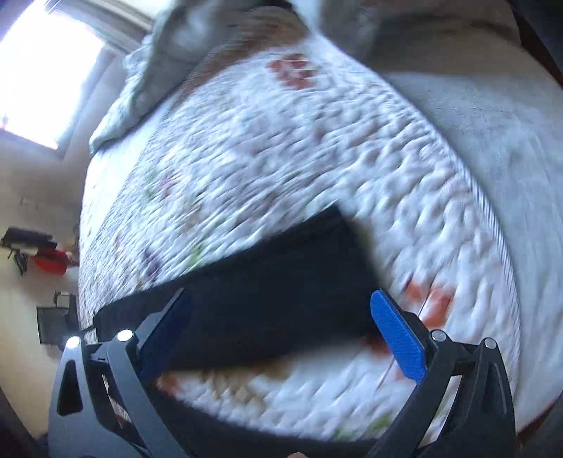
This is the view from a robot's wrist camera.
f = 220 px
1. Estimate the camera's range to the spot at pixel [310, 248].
~0.200 m
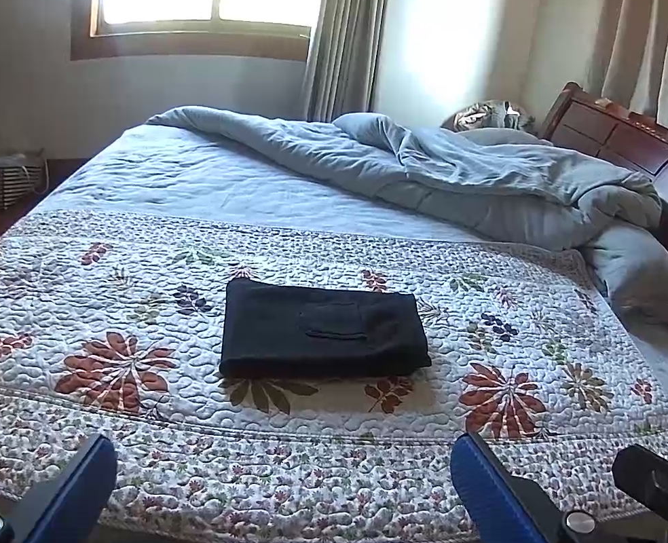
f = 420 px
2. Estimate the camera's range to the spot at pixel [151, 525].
~0.361 m
